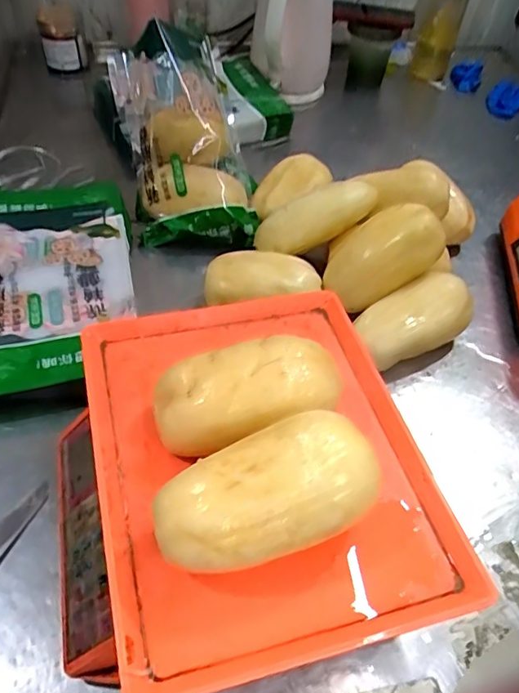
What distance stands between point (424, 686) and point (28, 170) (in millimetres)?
830

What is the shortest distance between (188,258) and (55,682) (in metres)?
0.520

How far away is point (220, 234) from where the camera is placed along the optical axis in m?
0.744

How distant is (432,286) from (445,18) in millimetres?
817

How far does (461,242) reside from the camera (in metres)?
0.786

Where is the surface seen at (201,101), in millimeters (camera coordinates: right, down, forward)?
(-77, -324, 726)

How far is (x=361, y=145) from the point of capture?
112.0 cm

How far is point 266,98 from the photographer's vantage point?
101.4cm

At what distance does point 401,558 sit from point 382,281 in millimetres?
357

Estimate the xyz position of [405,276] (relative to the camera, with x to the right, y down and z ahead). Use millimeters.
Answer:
(171, -81, 629)

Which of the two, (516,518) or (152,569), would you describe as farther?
(516,518)

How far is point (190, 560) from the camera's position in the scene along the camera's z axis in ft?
0.957

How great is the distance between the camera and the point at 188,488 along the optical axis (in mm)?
307

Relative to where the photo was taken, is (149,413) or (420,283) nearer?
(149,413)

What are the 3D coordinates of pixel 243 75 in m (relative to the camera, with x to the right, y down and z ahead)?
(-0.031, -0.514, 1.043)

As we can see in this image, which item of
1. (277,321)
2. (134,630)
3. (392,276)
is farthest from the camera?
(392,276)

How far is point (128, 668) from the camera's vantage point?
288mm

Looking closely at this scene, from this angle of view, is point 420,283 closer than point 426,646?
No

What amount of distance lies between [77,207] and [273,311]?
14.89 inches

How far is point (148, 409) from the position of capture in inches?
16.39

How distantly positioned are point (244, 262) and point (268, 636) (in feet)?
1.412

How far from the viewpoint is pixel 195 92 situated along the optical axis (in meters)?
0.720

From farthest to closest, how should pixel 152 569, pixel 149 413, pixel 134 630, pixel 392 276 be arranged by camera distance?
pixel 392 276 > pixel 149 413 > pixel 152 569 > pixel 134 630
